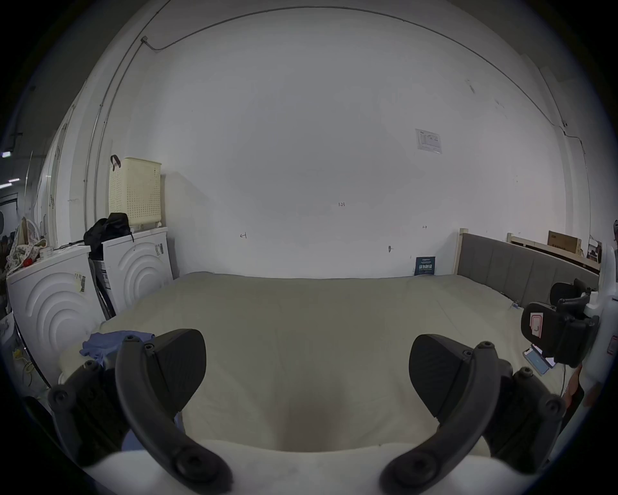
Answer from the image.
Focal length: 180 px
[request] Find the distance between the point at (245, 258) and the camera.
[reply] ~119.0cm.
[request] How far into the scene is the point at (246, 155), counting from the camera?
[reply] ~105.1cm.
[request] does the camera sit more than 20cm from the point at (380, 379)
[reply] Yes.
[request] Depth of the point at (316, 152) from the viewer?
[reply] ~103.9cm.
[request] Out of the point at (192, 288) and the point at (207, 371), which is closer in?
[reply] The point at (207, 371).
